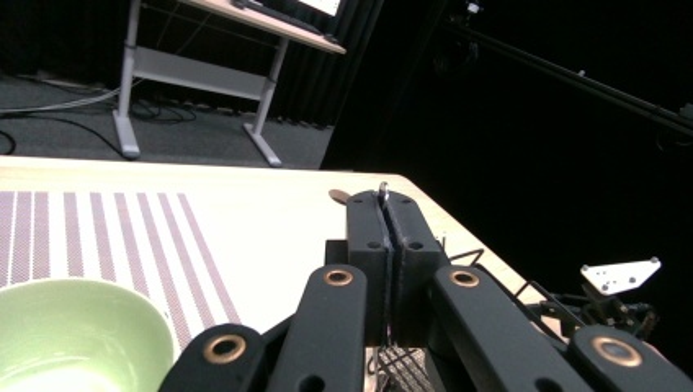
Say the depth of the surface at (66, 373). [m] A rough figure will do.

0.23m

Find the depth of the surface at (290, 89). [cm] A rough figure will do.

259cm

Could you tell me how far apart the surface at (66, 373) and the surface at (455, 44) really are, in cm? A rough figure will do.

179cm

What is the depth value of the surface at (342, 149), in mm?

1840mm

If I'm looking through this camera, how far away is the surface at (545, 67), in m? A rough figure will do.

1.31m

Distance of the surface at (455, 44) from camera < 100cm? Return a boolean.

false

